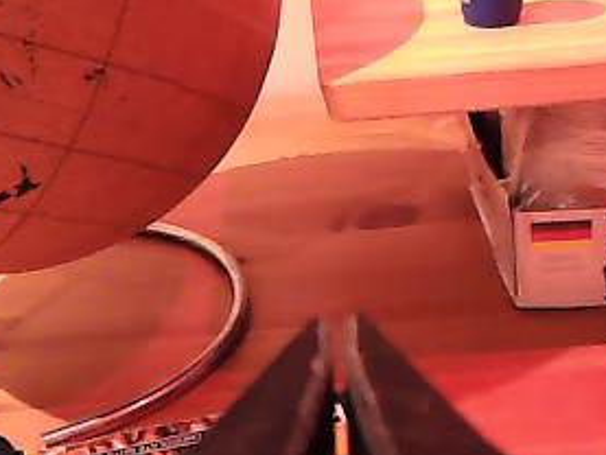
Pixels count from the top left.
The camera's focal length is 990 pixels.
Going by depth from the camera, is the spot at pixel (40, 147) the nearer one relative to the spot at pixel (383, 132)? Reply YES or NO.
YES

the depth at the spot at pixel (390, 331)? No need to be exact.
About 46 cm

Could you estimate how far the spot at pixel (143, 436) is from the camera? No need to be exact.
About 41 cm

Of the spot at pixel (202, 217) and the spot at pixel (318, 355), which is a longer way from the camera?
The spot at pixel (202, 217)

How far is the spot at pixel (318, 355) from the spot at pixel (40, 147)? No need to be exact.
About 25 cm

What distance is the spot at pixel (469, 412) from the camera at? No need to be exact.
About 40 cm

